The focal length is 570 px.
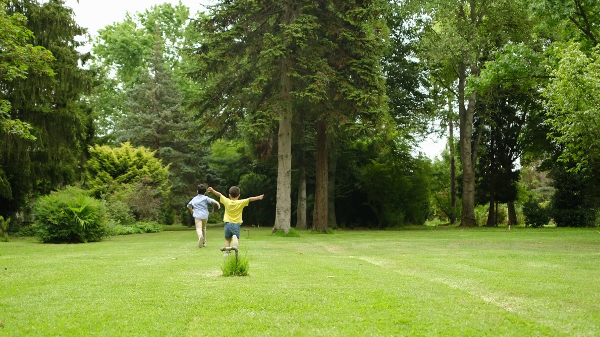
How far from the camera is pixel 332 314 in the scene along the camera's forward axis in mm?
6054

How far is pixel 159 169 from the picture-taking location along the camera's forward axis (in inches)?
1520

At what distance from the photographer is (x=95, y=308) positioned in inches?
249

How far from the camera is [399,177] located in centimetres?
4280

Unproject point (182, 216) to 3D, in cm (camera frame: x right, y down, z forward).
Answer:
(-1092, 450, 5249)

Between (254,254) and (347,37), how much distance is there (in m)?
14.9

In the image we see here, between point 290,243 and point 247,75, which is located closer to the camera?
point 290,243

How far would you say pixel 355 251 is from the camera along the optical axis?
16996mm

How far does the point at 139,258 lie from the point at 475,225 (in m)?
28.0

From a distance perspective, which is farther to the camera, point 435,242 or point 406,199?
point 406,199

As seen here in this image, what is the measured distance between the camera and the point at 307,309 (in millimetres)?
6328

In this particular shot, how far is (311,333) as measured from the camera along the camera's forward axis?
17.0 ft

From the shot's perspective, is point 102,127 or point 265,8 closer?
point 265,8

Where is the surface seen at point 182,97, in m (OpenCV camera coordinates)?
(-9.97, -5.99, 47.97)

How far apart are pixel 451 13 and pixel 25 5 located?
2285 cm

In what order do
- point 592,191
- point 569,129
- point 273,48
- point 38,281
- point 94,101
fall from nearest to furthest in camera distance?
point 38,281
point 569,129
point 273,48
point 592,191
point 94,101

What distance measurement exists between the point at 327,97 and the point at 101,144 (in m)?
22.4

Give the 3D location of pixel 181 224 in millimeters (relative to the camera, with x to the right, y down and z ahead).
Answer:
(-11843, 5618, 56698)

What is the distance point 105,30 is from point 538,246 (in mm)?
55772

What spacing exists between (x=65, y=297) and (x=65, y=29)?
2386cm

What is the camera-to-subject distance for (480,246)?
18920mm

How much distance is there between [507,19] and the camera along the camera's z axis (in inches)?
1358

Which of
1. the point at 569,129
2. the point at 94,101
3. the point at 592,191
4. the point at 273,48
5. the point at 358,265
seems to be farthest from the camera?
the point at 94,101
